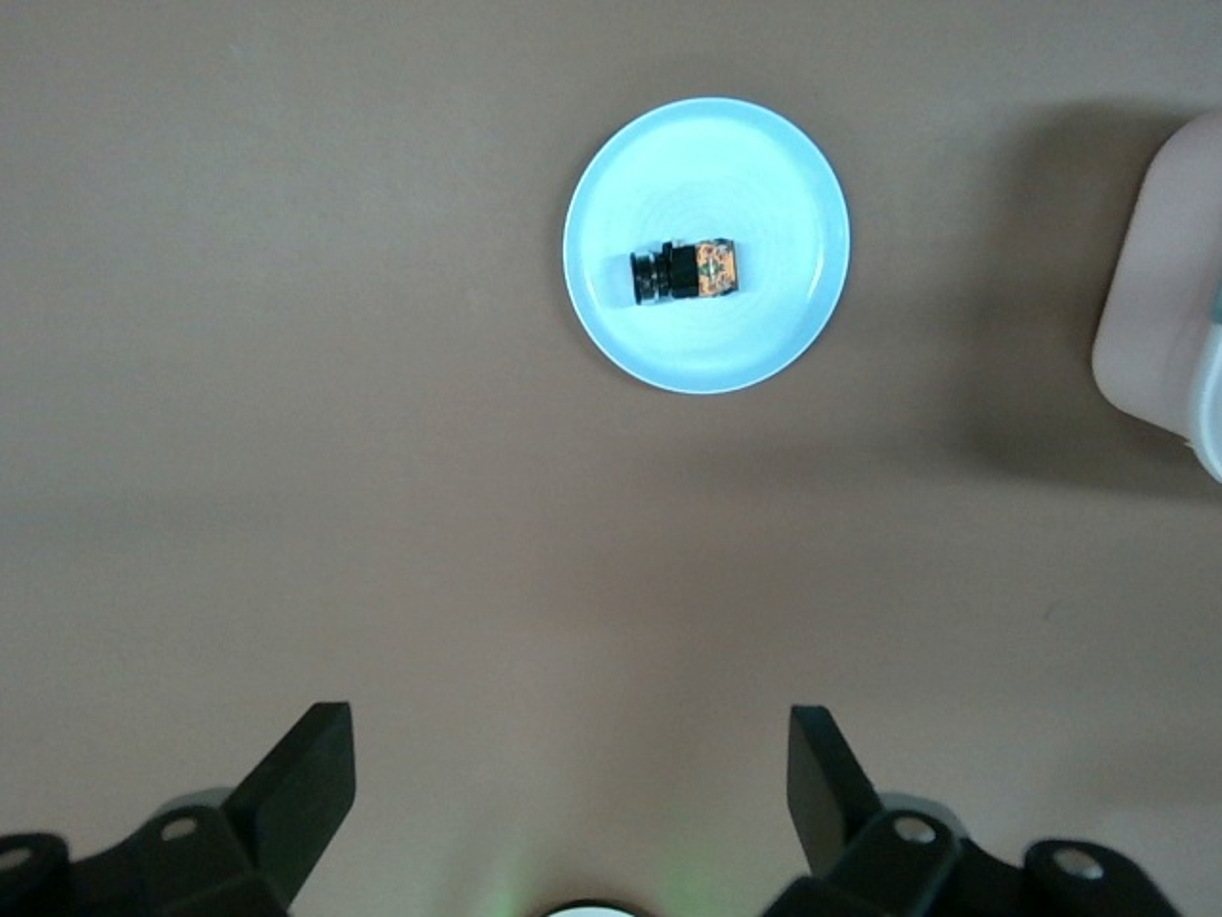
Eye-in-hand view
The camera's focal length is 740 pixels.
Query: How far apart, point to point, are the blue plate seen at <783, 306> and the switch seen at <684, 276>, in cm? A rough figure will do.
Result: 8 cm
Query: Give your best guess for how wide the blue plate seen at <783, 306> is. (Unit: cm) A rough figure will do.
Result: 19 cm
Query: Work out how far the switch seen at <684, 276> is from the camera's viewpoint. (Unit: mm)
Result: 473 mm
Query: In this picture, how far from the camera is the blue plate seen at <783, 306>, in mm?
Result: 503 mm
